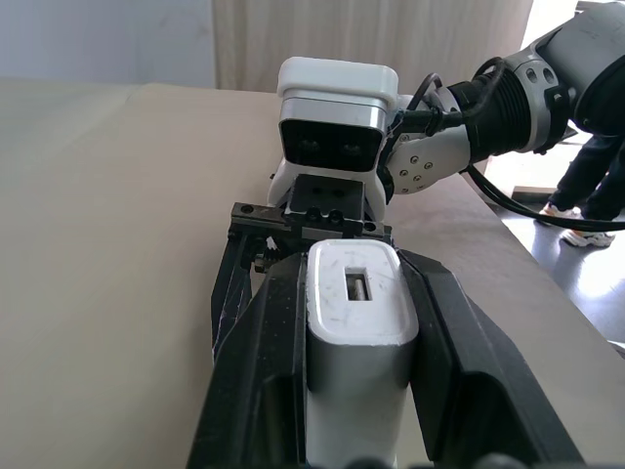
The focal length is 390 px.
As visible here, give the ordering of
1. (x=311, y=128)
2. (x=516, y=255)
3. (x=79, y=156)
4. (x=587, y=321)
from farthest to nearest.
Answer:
(x=79, y=156) → (x=516, y=255) → (x=587, y=321) → (x=311, y=128)

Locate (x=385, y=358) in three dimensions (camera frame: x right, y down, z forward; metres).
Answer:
(0.013, 0.023, 0.071)

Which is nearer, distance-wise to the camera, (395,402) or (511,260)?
(395,402)

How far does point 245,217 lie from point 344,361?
0.355 feet

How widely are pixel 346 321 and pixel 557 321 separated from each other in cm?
19.2

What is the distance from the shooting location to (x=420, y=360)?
72 mm

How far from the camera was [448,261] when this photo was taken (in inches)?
10.04

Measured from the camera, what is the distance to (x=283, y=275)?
84 mm

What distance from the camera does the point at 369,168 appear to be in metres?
0.180

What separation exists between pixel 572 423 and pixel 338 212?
13.3 cm

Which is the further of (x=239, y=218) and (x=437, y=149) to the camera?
(x=437, y=149)

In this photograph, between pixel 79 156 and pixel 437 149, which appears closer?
pixel 437 149

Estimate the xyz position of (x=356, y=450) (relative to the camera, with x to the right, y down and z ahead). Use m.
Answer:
(0.010, 0.049, 0.086)

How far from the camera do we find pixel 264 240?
17.6 cm

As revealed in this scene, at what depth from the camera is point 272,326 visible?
68 mm

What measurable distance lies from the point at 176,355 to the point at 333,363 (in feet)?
0.401

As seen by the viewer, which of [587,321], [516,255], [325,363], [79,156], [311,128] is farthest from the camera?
[79,156]

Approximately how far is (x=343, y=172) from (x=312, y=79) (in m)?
0.056

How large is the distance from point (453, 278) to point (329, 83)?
9.2 centimetres

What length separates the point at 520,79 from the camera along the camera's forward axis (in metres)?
0.246

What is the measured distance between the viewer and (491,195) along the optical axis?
1.081 ft

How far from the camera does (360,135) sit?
15.0 cm

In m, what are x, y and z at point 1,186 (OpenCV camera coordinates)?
(-0.239, -0.038, 0.291)
